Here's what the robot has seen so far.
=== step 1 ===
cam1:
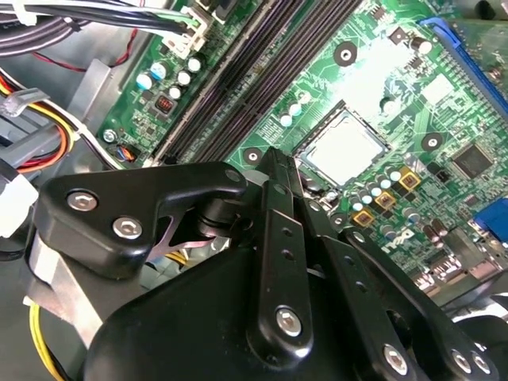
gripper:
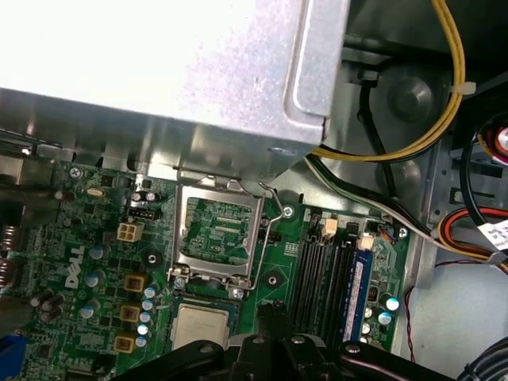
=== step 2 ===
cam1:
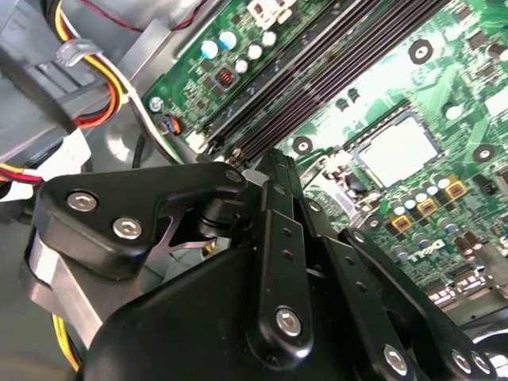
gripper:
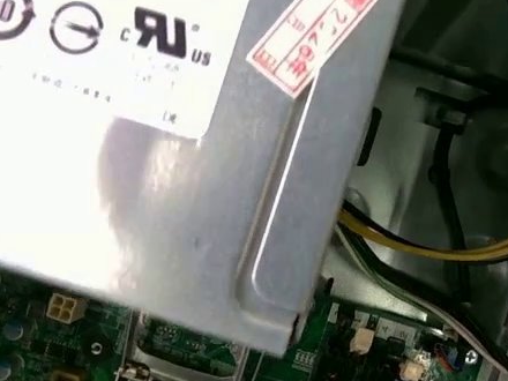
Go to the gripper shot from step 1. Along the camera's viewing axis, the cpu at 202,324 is 7 inches out.
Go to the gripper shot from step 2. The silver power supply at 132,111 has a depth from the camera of 2 inches.
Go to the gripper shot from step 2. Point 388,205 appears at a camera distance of 8 inches.
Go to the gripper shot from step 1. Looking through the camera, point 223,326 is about 7 inches away.
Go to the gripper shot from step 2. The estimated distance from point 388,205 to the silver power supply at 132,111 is 6 inches.
